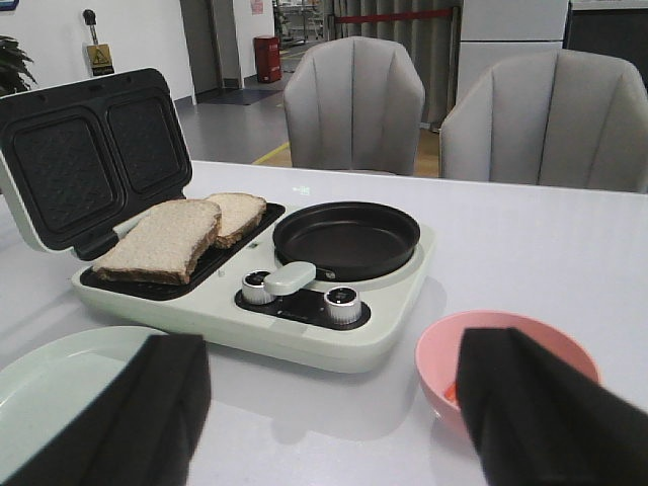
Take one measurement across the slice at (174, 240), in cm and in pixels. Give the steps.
Real span ≈ 13.3 cm
Opposite edges: (132, 281), (213, 203)
Apparent span = √((213 − 132)² + (281 − 203)²) = 112 px
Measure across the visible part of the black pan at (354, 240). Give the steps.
Real span ≈ 15.6 cm
Opposite edges: (273, 241), (417, 241)
Apparent span = 417 − 273 = 144 px
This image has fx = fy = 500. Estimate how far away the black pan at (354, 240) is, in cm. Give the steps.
Distance from the camera = focal length × real span / apparent span = 500 × 15.6 / 144 = 54.2 cm
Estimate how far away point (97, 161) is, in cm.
58.2
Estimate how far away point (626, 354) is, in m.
0.471
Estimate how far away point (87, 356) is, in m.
0.497
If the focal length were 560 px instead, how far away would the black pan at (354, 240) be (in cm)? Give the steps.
Distance from the camera = focal length × real span / apparent span = 560 × 15.6 / 144 = 60.7 cm
